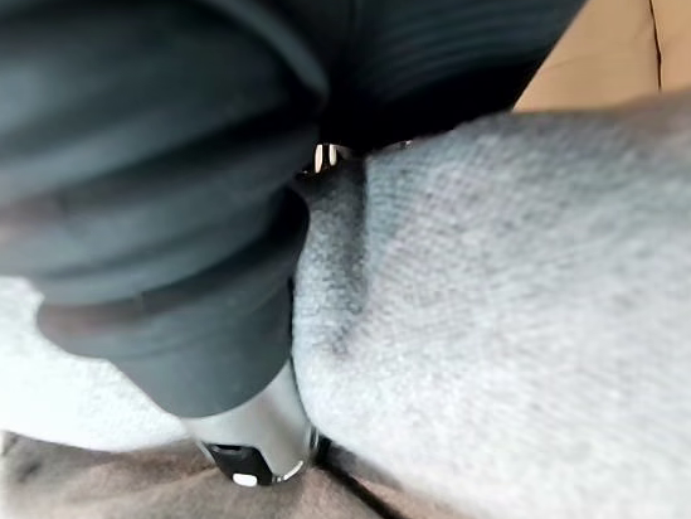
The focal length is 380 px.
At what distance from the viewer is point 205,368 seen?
0.066 metres

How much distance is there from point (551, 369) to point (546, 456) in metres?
0.014

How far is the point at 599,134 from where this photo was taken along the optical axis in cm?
6.2

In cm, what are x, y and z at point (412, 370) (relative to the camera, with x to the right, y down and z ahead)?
(1.3, 2.2, 7.3)

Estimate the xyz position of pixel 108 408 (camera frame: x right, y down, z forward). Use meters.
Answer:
(-0.053, 0.033, 0.080)

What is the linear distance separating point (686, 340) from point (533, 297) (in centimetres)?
1.9

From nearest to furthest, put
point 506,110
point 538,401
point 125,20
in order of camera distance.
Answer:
point 125,20, point 538,401, point 506,110

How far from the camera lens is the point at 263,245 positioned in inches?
2.46

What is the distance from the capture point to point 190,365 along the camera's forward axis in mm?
64

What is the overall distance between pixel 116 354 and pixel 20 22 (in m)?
0.044

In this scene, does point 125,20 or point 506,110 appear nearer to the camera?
point 125,20

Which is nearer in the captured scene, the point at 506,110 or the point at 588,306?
the point at 588,306

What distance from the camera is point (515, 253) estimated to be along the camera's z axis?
0.217 ft

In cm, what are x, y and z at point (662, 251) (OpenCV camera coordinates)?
(4.4, -0.1, 5.5)

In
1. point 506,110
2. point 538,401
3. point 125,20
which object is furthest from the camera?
point 506,110

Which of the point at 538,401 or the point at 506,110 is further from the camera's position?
the point at 506,110

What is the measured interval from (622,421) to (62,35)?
3.33 inches

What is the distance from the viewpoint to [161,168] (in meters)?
0.048

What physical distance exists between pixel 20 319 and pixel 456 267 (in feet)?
0.288

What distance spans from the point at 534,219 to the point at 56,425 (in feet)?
0.359

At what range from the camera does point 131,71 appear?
0.042 m

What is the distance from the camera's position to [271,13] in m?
0.042

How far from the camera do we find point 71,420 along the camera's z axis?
0.081 meters
